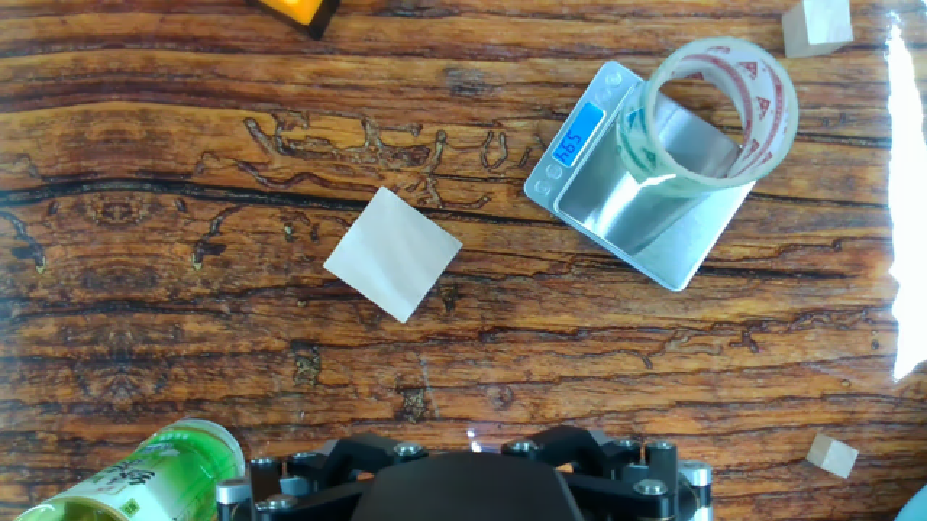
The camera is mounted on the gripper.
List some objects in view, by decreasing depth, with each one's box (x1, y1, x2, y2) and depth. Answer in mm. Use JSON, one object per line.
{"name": "silver digital scale", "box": [524, 62, 753, 291], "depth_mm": 434}
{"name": "small wooden cube", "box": [807, 433, 859, 479], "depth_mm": 430}
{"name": "clear tape roll", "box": [617, 38, 798, 195], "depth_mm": 386}
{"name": "white square paper", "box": [324, 187, 462, 323], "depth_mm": 378}
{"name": "green plastic bottle", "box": [17, 418, 245, 521], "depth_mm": 359}

